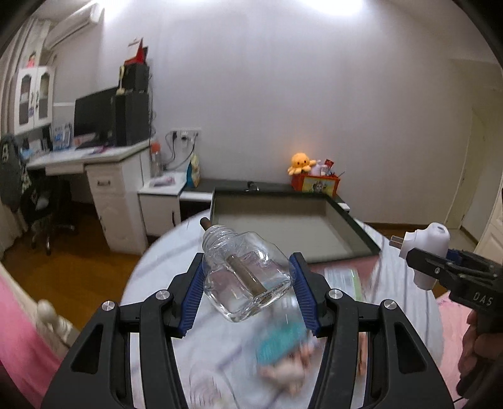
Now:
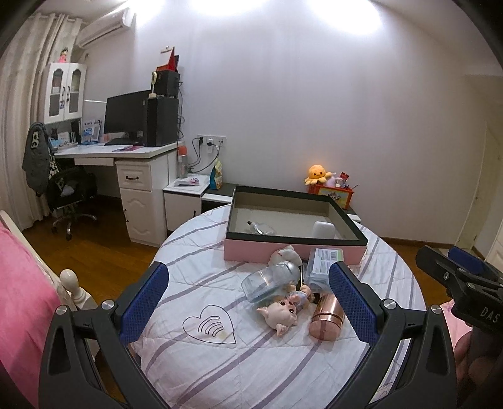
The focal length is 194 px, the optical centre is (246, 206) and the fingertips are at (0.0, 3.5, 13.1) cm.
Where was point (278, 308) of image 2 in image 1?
[288, 363]
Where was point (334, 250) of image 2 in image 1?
[348, 271]
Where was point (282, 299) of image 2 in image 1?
[290, 350]
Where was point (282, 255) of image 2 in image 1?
[283, 286]
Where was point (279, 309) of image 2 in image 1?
[290, 364]
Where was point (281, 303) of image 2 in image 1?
[289, 355]
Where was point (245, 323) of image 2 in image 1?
[246, 383]
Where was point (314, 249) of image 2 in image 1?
[321, 269]
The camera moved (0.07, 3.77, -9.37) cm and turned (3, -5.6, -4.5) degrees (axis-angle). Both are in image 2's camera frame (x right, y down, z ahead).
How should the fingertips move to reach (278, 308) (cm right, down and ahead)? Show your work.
Same point in image 1: (288, 363)
Lens distortion: too large to triangulate
Estimated depth ≈ 21.7 cm
Right of the camera ≈ 4.0 cm
Down from the camera ≈ 12.7 cm
Offset = (right, down, depth) - fingertips = (4.0, 12.7, 21.7) - (0.0, 3.5, 13.1) = (4.0, 9.2, 8.6) cm
Would closing now pinch that exact spot? no
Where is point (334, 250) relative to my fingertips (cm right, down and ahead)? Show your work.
Same point in image 1: (348, 271)
Lens distortion: too large to triangulate
Estimated depth ≈ 30.7 cm
Right of the camera ≈ 15.4 cm
Down from the camera ≈ 7.6 cm
Offset = (right, down, depth) - fingertips = (15.4, 7.6, 30.7) - (0.0, 3.5, 13.1) = (15.4, 4.1, 17.6) cm
Would closing now pinch that exact spot? no
